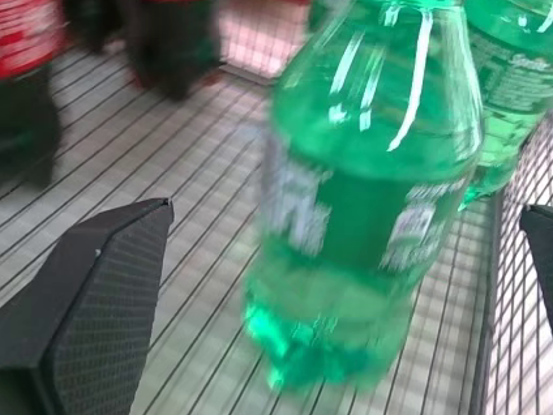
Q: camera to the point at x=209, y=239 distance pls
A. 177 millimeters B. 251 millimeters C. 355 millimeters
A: B.
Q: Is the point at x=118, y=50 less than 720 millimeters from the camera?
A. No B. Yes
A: B.
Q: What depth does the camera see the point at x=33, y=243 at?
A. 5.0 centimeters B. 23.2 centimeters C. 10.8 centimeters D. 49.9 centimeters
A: B.
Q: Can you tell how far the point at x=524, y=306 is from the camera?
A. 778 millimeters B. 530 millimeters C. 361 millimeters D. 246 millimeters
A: D.
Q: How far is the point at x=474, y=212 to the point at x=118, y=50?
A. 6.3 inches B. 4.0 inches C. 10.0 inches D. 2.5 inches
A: C.
